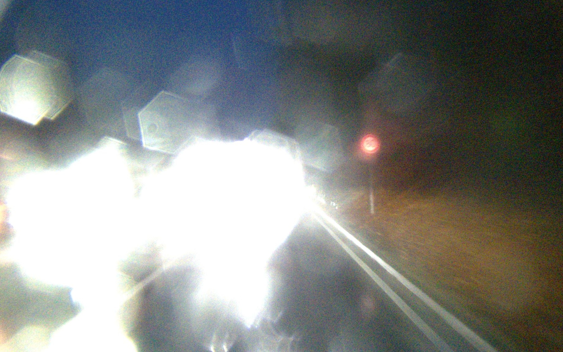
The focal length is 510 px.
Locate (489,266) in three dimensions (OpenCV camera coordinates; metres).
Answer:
(3.06, 1.26, 7.42)

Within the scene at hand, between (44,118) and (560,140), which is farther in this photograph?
(44,118)

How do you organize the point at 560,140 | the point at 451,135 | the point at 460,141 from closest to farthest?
the point at 560,140
the point at 460,141
the point at 451,135

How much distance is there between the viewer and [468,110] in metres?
17.0

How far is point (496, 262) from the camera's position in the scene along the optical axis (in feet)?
24.6

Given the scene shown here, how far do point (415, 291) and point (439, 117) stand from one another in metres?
15.4

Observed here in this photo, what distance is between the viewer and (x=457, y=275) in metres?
7.39

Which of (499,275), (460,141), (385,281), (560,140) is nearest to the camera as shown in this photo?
(499,275)

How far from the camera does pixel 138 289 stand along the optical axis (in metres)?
6.85

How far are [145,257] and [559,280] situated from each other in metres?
6.44

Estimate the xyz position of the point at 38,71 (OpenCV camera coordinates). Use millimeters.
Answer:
(-23697, -9685, 50131)

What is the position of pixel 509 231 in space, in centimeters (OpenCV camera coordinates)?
(378, 87, 835)

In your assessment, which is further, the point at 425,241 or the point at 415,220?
the point at 415,220

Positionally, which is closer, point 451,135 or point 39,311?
point 39,311

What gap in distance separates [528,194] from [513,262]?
2437mm

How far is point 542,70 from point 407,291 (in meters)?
10.1

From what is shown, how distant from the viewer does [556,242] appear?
6796 mm

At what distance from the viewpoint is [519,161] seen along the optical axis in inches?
434

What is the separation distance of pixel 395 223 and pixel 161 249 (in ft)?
21.4

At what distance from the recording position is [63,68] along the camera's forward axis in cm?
5565

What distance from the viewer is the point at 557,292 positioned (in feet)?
18.5

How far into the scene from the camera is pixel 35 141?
52795 millimetres

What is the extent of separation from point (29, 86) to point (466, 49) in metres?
49.8
